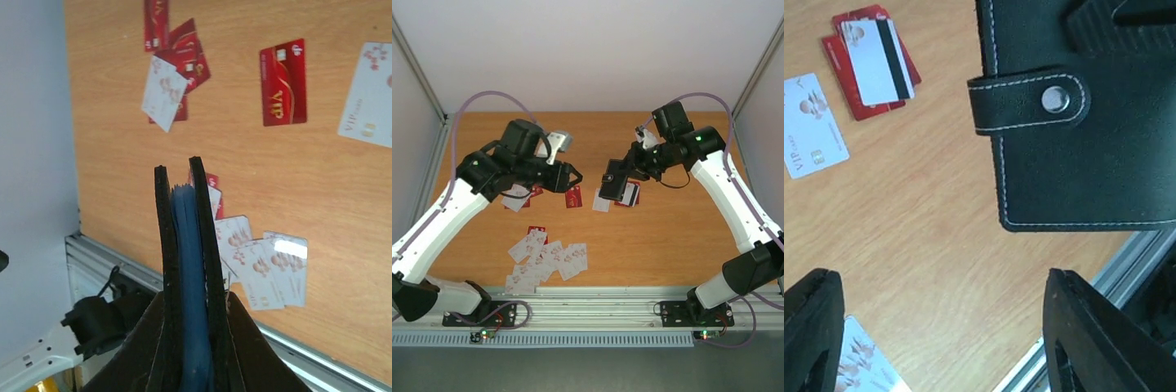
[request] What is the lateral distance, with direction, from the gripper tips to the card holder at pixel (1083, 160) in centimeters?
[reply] Right by 5.1 centimeters
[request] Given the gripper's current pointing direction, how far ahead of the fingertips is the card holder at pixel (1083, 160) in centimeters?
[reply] 7.6 centimeters
